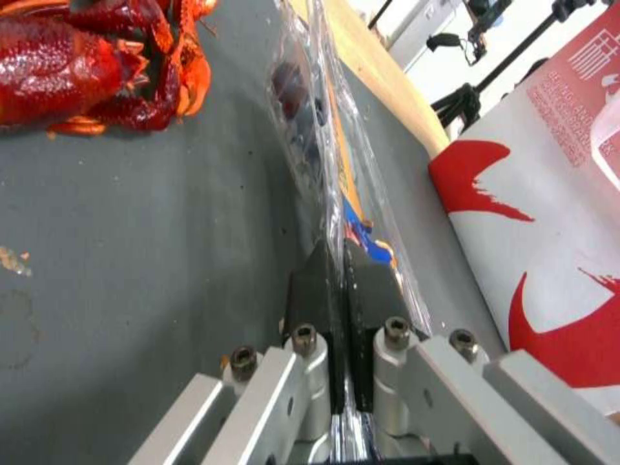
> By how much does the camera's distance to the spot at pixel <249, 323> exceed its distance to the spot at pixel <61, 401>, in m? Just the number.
0.054
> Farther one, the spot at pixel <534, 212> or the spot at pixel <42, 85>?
spot at pixel <534, 212>
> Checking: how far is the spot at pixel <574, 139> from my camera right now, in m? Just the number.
0.347
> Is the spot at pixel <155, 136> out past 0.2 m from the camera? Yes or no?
no
